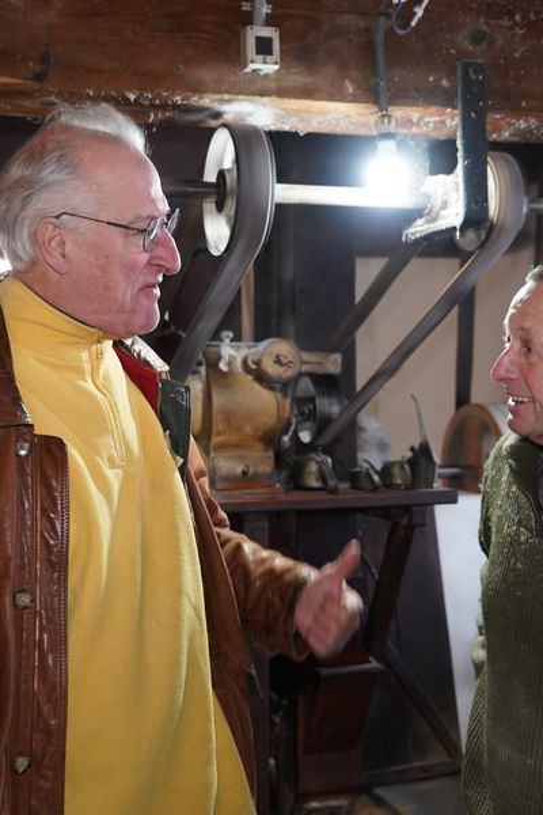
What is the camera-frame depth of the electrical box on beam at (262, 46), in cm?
269.5
